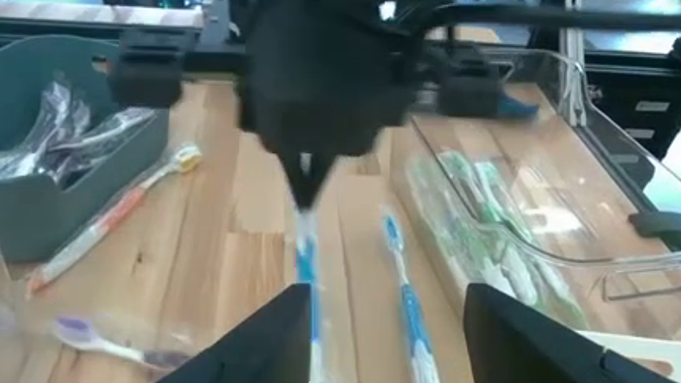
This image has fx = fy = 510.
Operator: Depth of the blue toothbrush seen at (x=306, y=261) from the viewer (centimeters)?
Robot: Roughly 37.6 cm.
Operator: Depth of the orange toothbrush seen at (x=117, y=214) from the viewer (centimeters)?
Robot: Roughly 39.5 cm.
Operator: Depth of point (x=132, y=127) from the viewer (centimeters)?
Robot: Roughly 45.2 cm.
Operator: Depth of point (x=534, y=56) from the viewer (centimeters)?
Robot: Roughly 63.8 cm.
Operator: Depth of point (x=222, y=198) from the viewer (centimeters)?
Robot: Roughly 43.0 cm.
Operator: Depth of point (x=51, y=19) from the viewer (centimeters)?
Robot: Roughly 67.1 cm.
